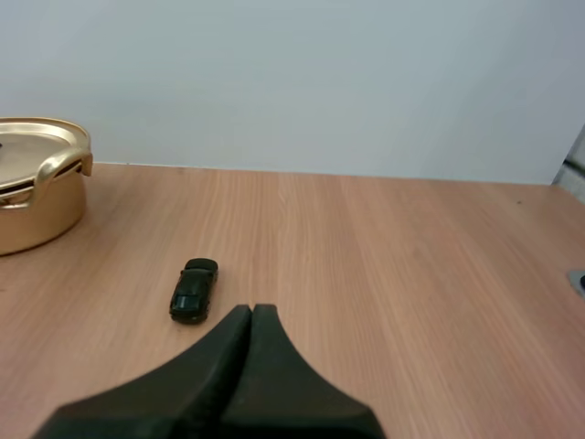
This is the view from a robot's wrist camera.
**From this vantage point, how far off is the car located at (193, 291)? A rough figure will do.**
27 cm

